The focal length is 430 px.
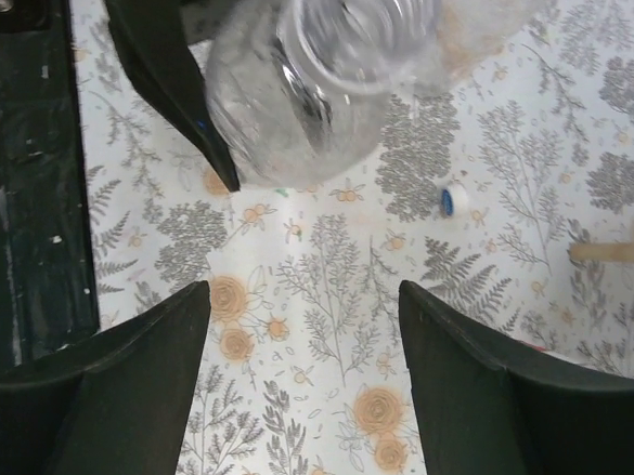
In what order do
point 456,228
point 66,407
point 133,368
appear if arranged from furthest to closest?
point 456,228, point 133,368, point 66,407

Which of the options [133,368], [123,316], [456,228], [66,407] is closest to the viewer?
[66,407]

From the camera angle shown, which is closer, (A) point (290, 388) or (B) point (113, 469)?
(B) point (113, 469)

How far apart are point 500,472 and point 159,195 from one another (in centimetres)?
35.3

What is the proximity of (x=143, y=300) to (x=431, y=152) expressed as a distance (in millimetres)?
293

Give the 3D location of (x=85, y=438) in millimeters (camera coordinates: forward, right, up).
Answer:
(66, -37, -32)

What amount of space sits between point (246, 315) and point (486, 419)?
0.317 meters

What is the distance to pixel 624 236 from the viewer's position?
1.357 feet

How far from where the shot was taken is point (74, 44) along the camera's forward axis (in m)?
0.369

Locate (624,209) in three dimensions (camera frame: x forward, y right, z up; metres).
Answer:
(0.414, 0.298, 0.027)

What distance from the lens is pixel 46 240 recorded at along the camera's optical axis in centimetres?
36.4

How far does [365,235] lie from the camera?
0.389 metres

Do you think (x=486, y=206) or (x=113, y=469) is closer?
(x=113, y=469)

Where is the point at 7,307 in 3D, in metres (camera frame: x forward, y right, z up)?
(0.357, -0.267, -0.061)

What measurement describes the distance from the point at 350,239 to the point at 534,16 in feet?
0.925

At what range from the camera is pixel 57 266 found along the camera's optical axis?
365mm

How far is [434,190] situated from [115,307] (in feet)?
0.999

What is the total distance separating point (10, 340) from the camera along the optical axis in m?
0.356

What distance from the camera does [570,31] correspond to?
0.415 meters

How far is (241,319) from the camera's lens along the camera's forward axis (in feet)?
1.234

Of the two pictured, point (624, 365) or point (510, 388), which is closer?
point (510, 388)

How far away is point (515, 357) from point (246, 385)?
328mm

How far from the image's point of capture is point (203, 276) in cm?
37.4
